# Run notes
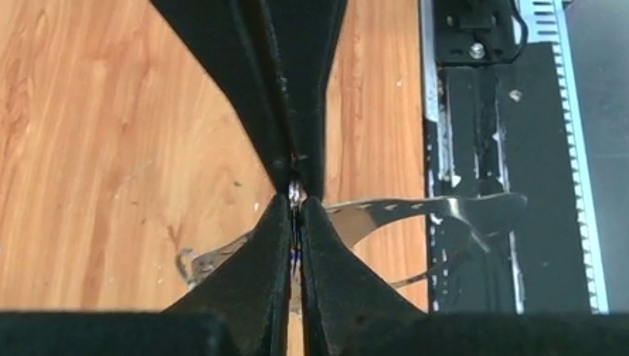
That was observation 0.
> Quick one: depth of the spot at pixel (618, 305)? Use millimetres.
472
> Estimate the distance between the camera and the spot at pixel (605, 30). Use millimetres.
544
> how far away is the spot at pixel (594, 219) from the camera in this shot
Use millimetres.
494
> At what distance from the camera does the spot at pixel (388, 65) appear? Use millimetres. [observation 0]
544
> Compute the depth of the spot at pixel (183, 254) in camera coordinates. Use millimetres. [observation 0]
500
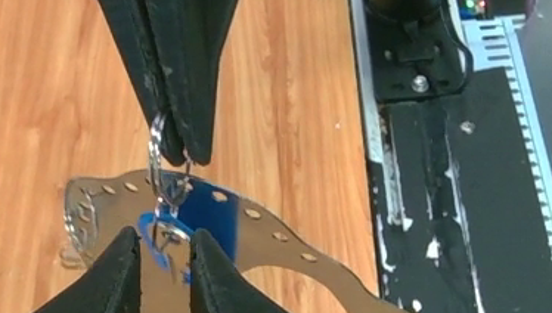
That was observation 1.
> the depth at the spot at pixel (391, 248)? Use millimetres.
501
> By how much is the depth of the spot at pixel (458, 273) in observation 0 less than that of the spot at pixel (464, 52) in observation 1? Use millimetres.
80
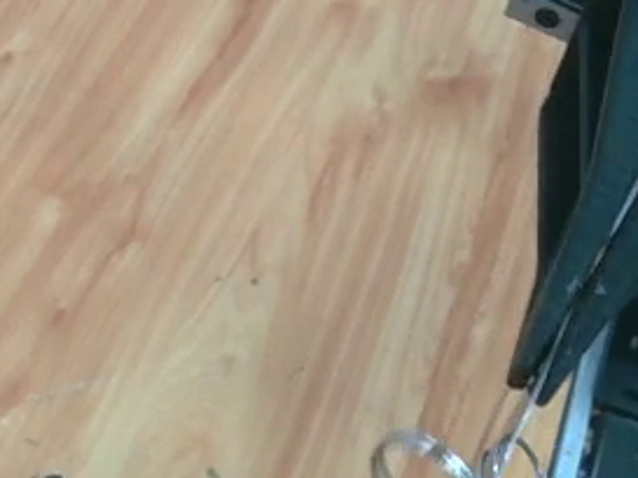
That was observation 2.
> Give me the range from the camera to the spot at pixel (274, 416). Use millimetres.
497
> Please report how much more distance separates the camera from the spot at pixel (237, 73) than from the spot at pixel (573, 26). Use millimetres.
398
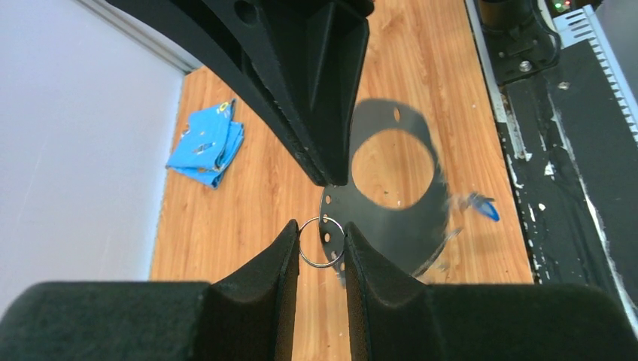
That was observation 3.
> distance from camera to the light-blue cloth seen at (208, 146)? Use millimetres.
697
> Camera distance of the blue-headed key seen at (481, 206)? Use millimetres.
391
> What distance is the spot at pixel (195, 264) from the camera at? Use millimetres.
632
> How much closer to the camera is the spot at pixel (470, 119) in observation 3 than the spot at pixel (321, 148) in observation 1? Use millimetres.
110
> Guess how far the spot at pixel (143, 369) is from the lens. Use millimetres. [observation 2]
501
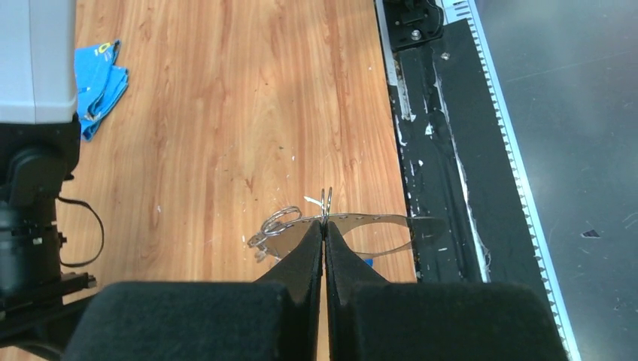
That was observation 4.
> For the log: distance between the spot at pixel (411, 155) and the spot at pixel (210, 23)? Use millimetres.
434
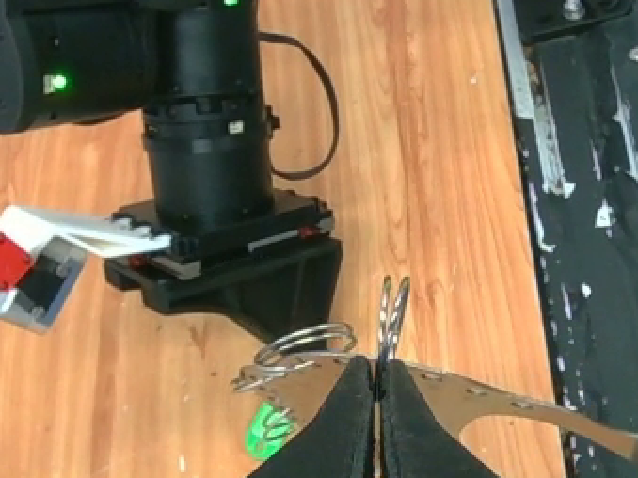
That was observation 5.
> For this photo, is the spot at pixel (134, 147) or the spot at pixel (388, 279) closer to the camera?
spot at pixel (388, 279)
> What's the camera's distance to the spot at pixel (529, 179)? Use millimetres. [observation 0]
504
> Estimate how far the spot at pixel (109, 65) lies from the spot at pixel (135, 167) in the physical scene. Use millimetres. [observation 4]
231
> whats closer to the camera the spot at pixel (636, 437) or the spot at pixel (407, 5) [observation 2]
spot at pixel (636, 437)
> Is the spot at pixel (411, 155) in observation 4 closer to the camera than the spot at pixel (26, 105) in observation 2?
yes
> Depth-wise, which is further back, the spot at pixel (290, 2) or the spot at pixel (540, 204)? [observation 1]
spot at pixel (290, 2)
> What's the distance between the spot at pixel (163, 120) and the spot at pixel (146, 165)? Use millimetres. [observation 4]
78
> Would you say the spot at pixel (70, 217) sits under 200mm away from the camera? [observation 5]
no
